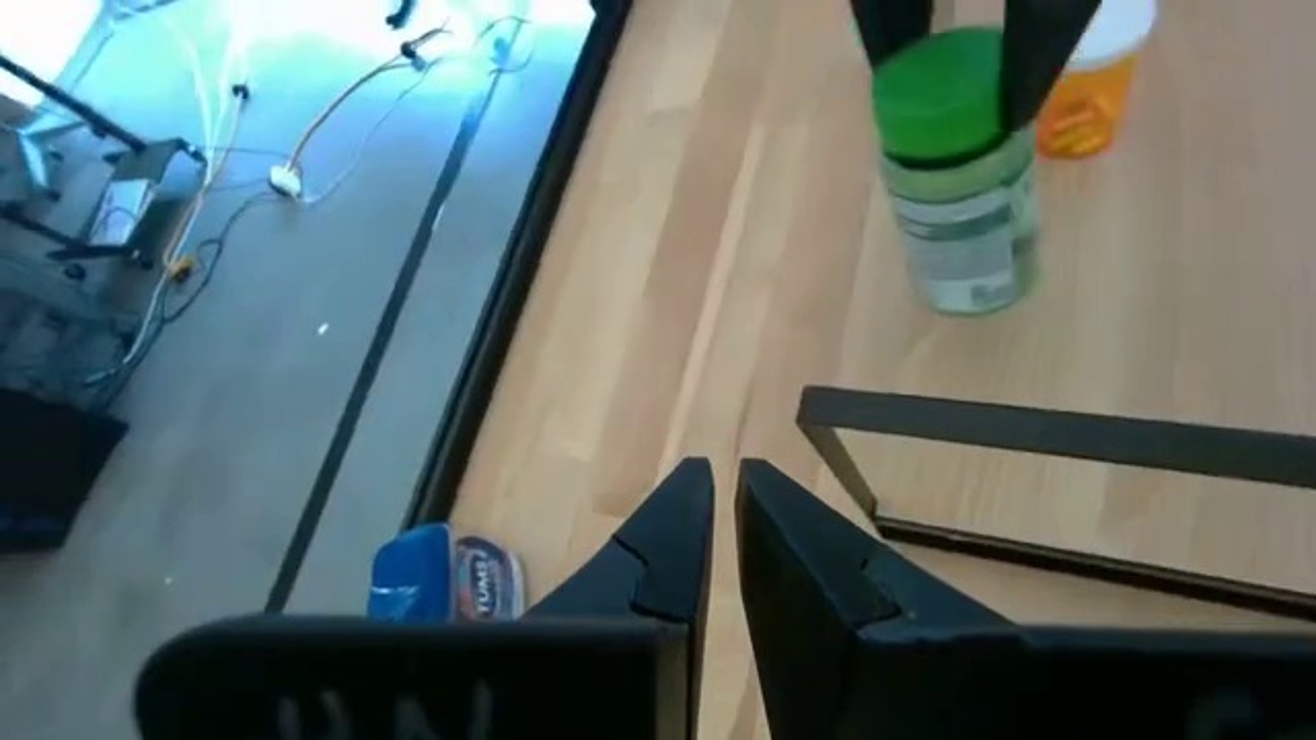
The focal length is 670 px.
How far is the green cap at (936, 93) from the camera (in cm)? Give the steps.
Real size ≈ 3.6 cm
Edges: (872, 93), (998, 93)
Size in pixels = 998 - 872 = 126 px
Depth = focal length × real size / size in pixels = 670 × 3.6 / 126 = 19.1 cm
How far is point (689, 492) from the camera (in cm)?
9.0
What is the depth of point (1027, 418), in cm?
15.9
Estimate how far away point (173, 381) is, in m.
2.212
